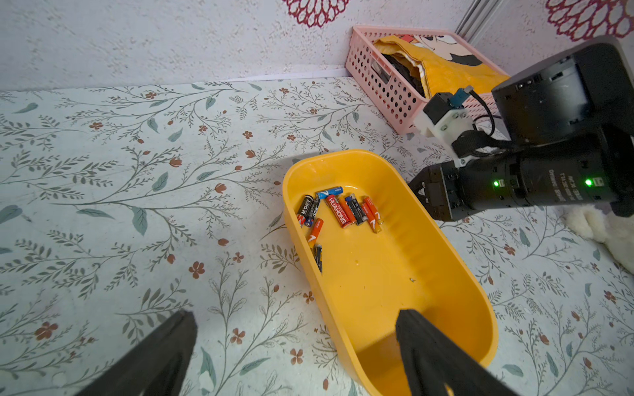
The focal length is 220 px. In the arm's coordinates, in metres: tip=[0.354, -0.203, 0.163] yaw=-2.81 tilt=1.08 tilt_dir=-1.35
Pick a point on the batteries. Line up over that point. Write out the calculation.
Batteries: pixel (339, 212)
Going straight down, the gripper lands at: (270, 343)
Error right in the picture ~ 0.079 m
Error up in the picture ~ 0.141 m
Picture right, in the arm's axes = (cos(yaw), sin(yaw)) = (cos(-2.81), sin(-2.81)) = (-0.946, -0.326)
Picture up, in the arm's axes = (-sin(yaw), cos(yaw)) = (0.326, -0.946)
Move = error right * picture right + error up * picture up = 0.079 * (-0.946, -0.326) + 0.141 * (0.326, -0.946) = (-0.029, -0.159) m
Target = tip + move = (0.354, -0.203) + (-0.029, -0.159) = (0.325, -0.362) m
Length of the move = sqrt((-0.029)**2 + (-0.159)**2) = 0.162 m
Already lined up (within 0.02 m)? 0.162 >= 0.02, so no
